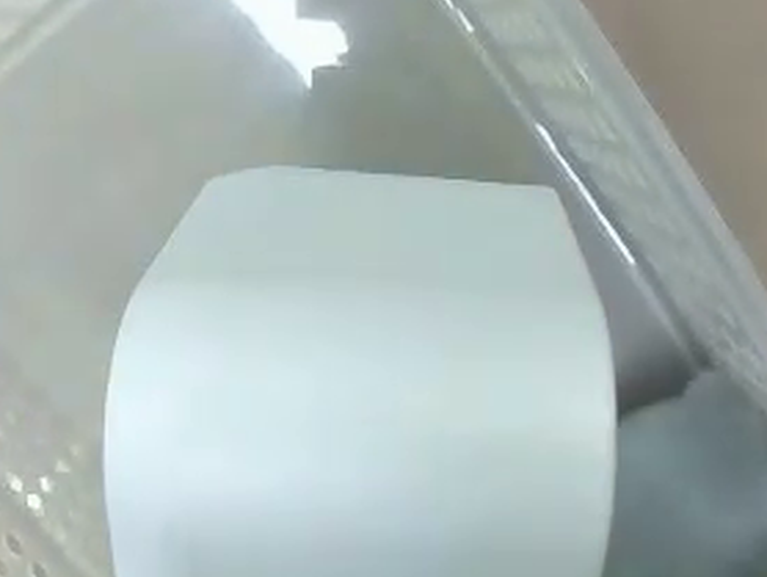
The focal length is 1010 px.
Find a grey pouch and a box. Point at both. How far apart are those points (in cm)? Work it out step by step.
Grey pouch: at (721, 495), depth: about 21.6 cm
Box: at (354, 454), depth: about 8.1 cm
Offset across the image: about 10.4 cm
Depth offset = 21.6 - 8.1 = 13.5 cm
Straight-line distance = sqrt(offset across the image^2 + depth offset^2) = sqrt(10.4^2 + 13.5^2) = 17.0 cm
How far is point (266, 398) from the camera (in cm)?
8.3
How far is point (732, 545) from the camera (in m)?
0.212
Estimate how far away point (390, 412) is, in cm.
8.2
